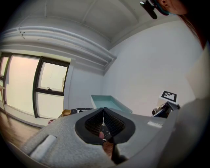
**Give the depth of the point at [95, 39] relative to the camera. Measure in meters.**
1.363 m.

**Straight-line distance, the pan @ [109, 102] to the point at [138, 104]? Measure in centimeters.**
67.7 cm.

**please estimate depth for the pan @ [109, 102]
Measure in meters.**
0.313 m.

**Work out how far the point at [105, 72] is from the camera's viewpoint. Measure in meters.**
1.568 m.

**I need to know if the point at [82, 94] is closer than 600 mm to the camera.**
No.

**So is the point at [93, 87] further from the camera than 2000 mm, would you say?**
No.

